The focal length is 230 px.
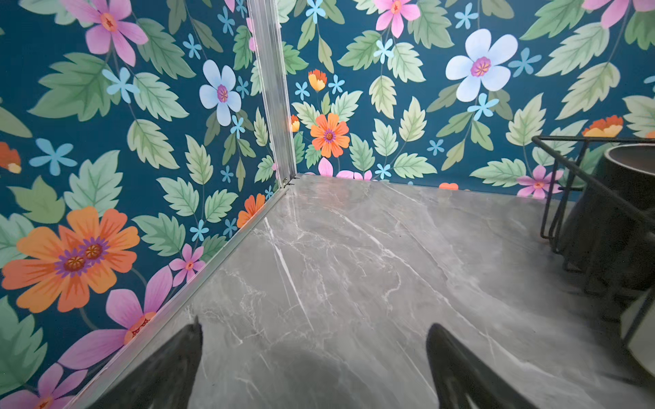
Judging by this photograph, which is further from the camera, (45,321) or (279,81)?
(279,81)

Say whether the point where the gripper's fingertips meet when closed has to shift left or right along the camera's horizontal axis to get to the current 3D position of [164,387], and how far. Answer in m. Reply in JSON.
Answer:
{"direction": "left", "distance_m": 0.041}

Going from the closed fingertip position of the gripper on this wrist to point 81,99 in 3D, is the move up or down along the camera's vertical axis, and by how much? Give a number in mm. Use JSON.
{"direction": "up", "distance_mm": 149}

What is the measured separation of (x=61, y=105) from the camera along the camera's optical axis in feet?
0.69

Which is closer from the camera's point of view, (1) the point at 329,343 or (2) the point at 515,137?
(1) the point at 329,343

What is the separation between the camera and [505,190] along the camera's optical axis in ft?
1.35

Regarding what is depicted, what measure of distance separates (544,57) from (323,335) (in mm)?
452

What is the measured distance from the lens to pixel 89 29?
0.723 feet

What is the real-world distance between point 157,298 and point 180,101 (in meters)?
0.26

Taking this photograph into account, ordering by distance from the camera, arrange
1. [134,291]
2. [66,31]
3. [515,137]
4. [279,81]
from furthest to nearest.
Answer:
[279,81], [515,137], [134,291], [66,31]

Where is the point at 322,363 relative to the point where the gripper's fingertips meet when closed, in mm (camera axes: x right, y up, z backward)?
(8, -78, -106)

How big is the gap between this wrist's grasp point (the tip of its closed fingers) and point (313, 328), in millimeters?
146

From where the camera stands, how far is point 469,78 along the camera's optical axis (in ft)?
1.18

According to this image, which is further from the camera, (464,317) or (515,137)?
(515,137)

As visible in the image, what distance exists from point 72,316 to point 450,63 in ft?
1.88

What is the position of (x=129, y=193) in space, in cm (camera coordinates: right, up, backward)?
(-21.8, 1.5, -26.9)

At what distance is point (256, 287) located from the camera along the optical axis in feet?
0.89

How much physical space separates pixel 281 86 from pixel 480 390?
1.644ft

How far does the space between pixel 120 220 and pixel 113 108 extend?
0.378ft

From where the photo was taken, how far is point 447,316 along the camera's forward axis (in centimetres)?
22.3

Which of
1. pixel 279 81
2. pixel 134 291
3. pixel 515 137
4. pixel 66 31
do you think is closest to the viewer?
pixel 66 31

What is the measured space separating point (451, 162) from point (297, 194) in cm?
29.4

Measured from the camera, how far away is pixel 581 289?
0.23 m

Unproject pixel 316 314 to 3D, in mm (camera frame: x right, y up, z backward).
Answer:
(2, -105, -238)

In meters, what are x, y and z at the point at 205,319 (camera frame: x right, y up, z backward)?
(-0.117, -0.113, -0.245)

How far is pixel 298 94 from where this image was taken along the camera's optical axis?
1.559 ft

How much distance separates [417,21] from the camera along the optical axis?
35.0cm
